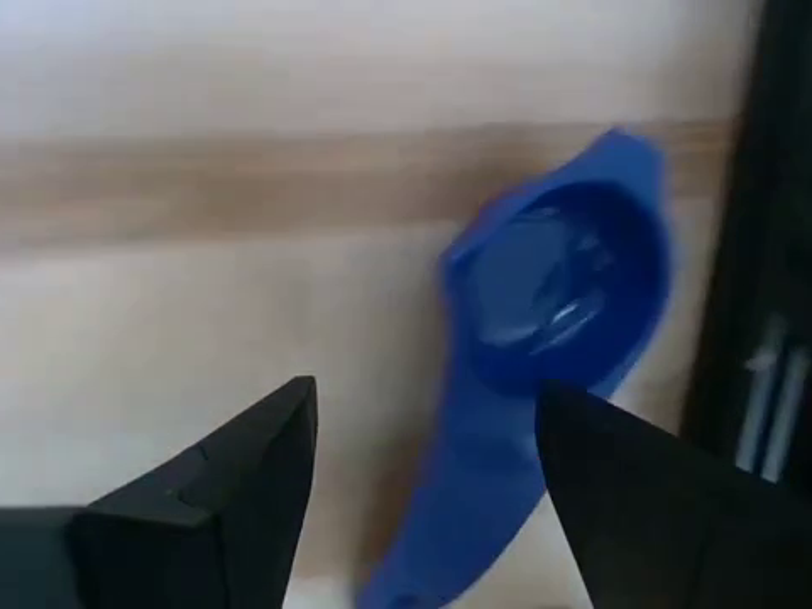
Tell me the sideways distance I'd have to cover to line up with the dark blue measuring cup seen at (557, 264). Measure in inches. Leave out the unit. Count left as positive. -1.4
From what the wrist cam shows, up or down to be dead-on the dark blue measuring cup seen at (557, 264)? up
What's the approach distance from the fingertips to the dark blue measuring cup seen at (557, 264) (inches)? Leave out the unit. 1.7
